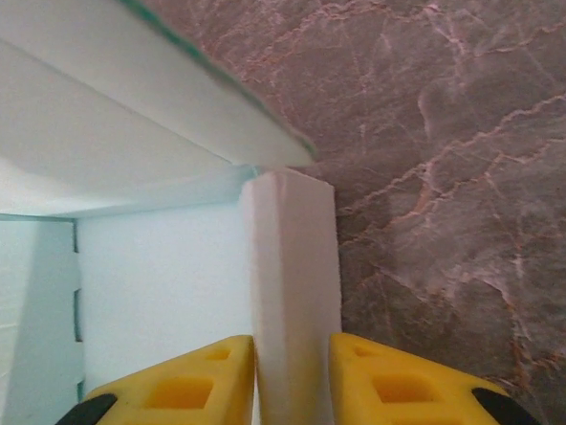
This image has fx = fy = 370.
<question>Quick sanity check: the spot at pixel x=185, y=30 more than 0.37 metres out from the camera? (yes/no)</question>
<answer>no</answer>
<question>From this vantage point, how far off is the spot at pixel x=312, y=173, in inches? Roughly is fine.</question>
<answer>around 5 inches</answer>
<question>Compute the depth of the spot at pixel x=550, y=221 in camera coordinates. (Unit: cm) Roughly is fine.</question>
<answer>around 9 centimetres</answer>
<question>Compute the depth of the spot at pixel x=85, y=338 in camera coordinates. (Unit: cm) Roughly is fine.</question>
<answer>around 18 centimetres</answer>
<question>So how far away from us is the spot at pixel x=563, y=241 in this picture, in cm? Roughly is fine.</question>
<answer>around 8 centimetres</answer>
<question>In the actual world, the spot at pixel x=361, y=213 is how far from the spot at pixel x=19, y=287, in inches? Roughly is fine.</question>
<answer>around 6 inches</answer>
